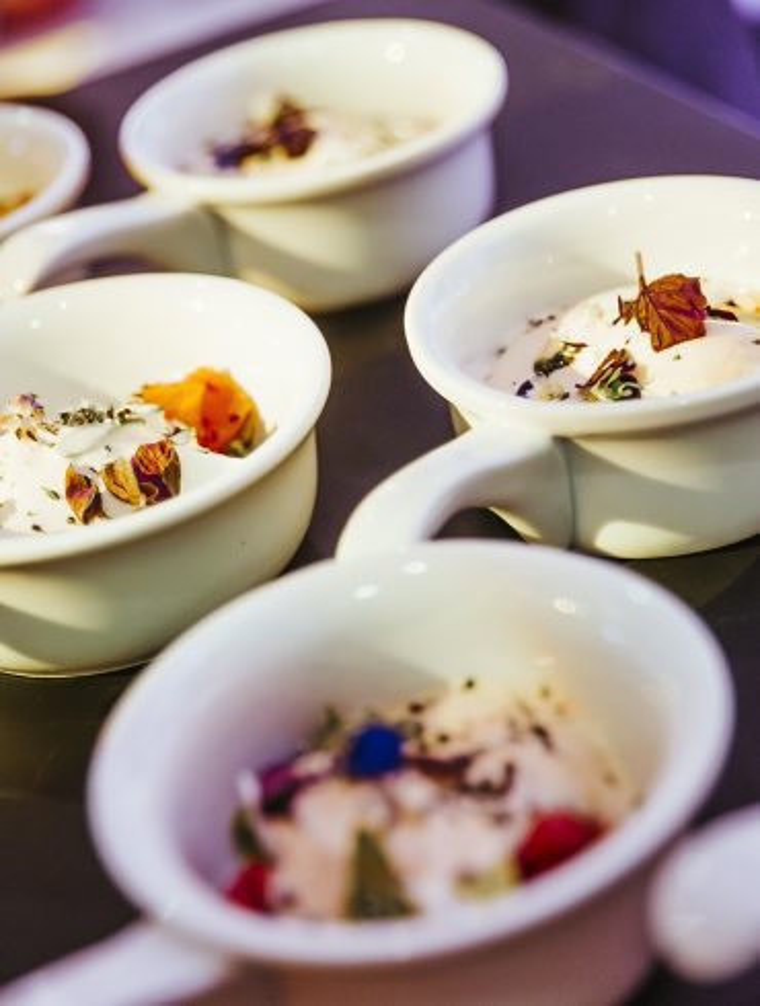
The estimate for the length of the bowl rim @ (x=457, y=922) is 3.5 in.
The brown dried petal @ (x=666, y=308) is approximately 0.7 in in width.
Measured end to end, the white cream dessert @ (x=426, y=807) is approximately 2.3 in.
